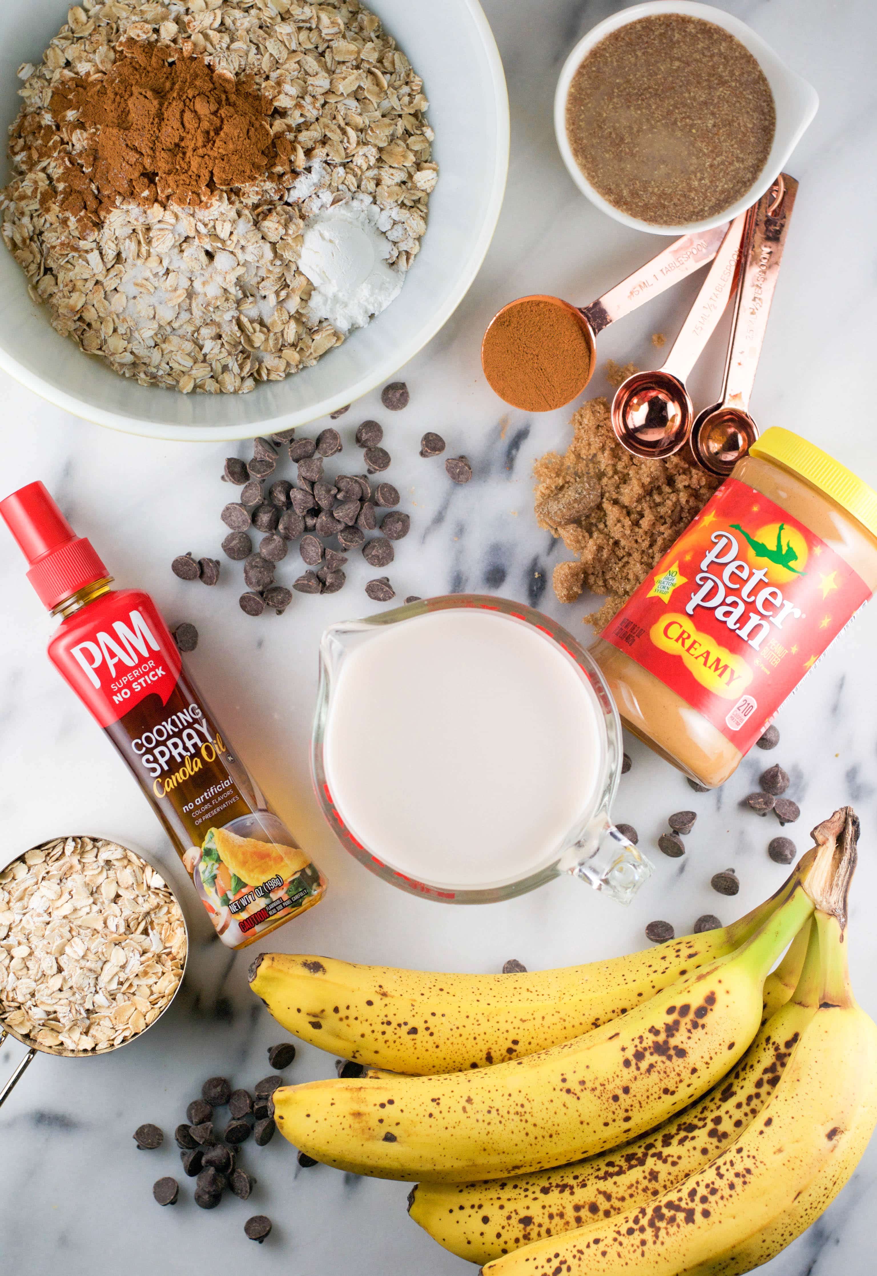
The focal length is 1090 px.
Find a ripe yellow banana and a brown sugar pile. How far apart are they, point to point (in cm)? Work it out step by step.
Ripe yellow banana: pixel (475, 1000), depth ≈ 38.2 cm
Brown sugar pile: pixel (613, 510), depth ≈ 43.0 cm
Difference in the image plane ≈ 18.6 cm
Depth difference = 43.0 - 38.2 = 4.8 cm
Distance = sqrt(difference in the image plane^2 + depth difference^2) = sqrt(18.6^2 + 4.8^2) = 19.2 cm
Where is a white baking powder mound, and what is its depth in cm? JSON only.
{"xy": [347, 267], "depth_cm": 39.6}
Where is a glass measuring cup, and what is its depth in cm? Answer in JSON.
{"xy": [597, 789], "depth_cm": 38.8}
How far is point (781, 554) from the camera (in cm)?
38.0
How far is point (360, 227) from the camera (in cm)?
39.9
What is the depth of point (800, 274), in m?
0.44
